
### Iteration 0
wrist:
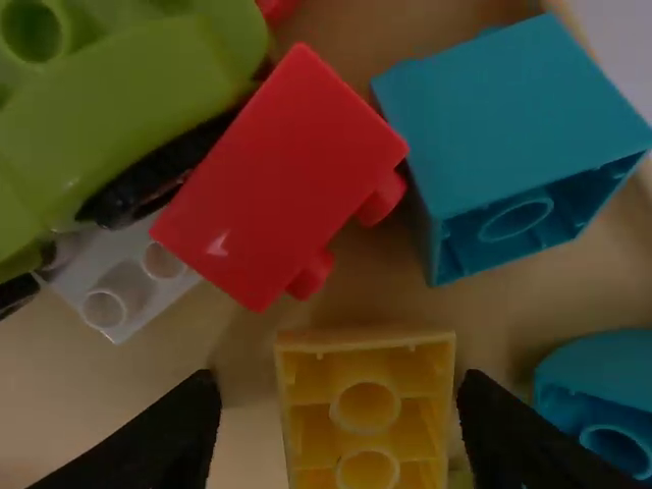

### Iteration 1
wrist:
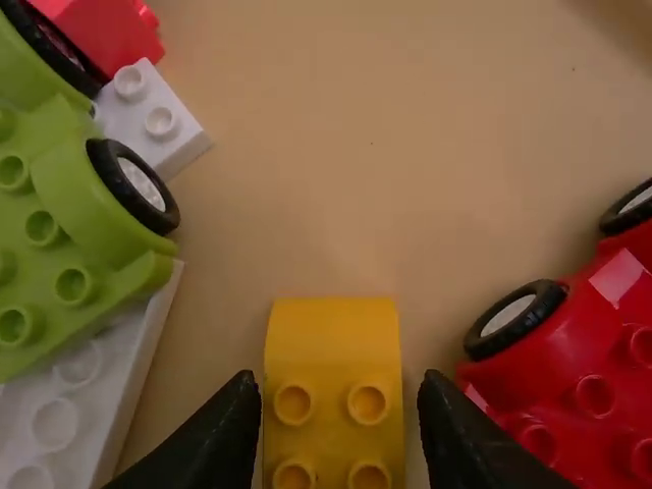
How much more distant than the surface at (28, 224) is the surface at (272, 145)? Around 3.1 centimeters.
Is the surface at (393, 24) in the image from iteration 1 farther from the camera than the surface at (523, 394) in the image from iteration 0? Yes.
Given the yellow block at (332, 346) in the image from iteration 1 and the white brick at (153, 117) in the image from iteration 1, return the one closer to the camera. The yellow block.
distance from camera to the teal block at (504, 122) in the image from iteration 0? Around 5.8 centimeters.
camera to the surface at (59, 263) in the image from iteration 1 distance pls Around 9.1 centimeters.
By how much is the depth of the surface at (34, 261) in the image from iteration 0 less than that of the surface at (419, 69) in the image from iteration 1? 5.6 centimeters.
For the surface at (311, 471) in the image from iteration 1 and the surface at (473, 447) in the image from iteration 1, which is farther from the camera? The surface at (311, 471) in the image from iteration 1.
